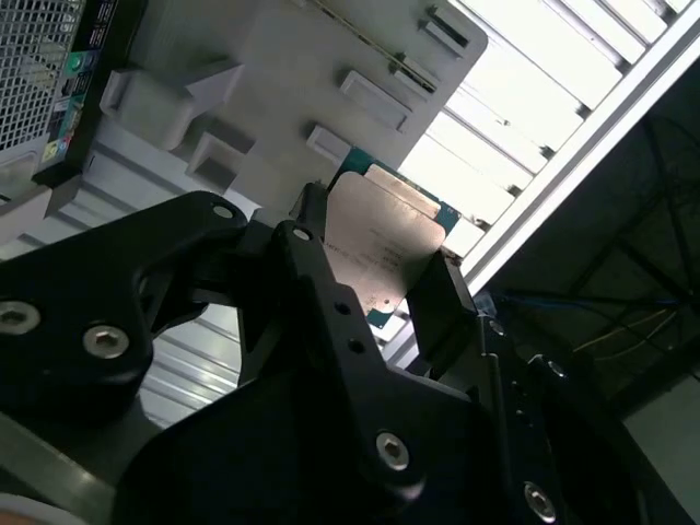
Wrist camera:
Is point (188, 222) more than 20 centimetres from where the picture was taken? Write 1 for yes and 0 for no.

0

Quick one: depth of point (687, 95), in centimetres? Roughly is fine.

109 centimetres

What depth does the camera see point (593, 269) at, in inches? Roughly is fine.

52 inches

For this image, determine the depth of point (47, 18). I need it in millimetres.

233 millimetres

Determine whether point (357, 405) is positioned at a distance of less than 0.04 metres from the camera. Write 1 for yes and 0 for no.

0

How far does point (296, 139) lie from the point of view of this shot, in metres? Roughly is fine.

0.34 metres

